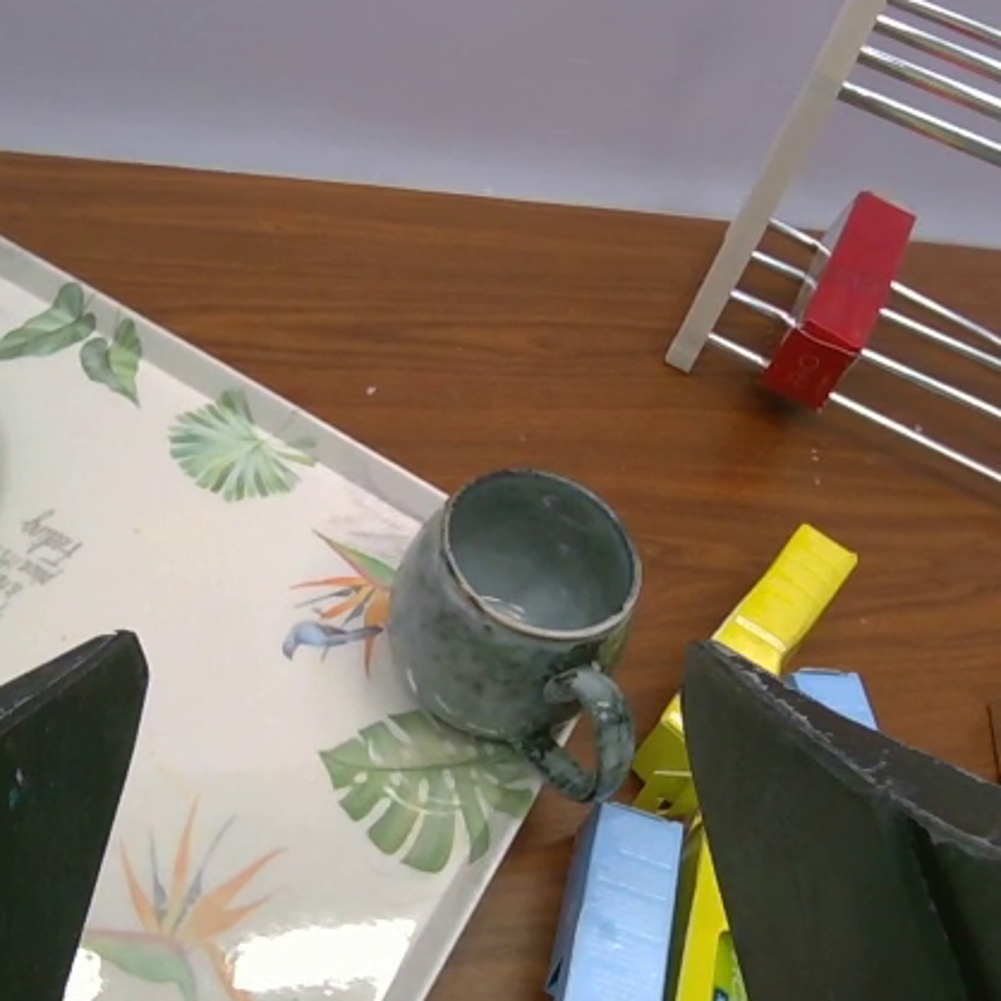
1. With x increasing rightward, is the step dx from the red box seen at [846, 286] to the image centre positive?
no
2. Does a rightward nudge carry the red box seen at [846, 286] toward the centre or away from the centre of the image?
away from the centre
